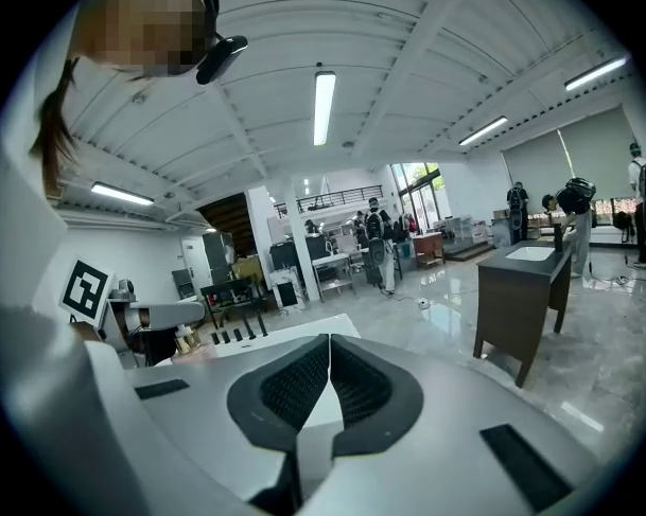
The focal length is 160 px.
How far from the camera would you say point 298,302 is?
284.9 cm

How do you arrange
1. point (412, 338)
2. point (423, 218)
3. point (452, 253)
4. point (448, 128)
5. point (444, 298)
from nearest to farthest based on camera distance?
point (412, 338)
point (444, 298)
point (448, 128)
point (452, 253)
point (423, 218)

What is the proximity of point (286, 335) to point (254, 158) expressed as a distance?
2.684 metres

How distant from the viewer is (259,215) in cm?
370.8

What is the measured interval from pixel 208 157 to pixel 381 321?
3.603 m

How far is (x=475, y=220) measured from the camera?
11.622 feet

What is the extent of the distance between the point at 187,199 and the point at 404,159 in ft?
16.733

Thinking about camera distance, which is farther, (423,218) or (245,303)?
(423,218)

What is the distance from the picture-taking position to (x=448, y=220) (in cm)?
435.0

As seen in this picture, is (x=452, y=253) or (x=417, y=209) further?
(x=417, y=209)

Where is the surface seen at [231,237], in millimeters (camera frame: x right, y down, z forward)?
(-2362, -515, 3810)

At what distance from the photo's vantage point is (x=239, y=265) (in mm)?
3128

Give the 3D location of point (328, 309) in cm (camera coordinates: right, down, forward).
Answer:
(8.7, 88.9, 264.5)

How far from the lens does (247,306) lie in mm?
3152

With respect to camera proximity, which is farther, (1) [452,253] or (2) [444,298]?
(1) [452,253]

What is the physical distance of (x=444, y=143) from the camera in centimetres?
257.8

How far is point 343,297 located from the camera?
10.112ft

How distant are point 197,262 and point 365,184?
20.831 ft

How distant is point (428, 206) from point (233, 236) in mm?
6201

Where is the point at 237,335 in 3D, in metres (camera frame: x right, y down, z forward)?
(-0.629, 0.564, 1.025)

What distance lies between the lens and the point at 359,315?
86.29 inches

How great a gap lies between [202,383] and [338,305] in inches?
109.19

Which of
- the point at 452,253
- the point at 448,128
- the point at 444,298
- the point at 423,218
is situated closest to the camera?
the point at 444,298
